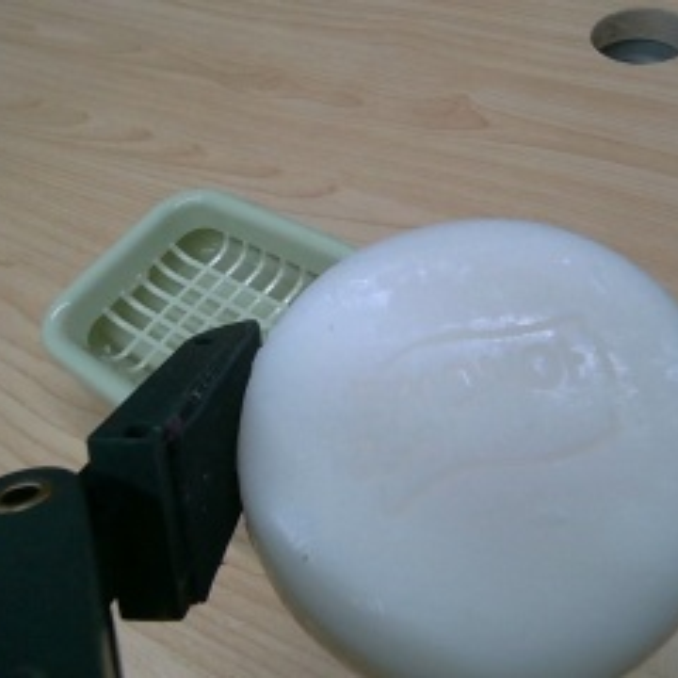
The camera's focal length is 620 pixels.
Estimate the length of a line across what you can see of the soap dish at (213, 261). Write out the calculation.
Actual size ≈ 8.4 cm
Edge pixels: (85, 382), (271, 213)
Size in the image = √((271 − 85)² + (382 − 213)²) = 251 px
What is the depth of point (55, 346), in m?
0.203
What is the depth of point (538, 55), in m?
0.309
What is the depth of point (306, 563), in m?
0.070
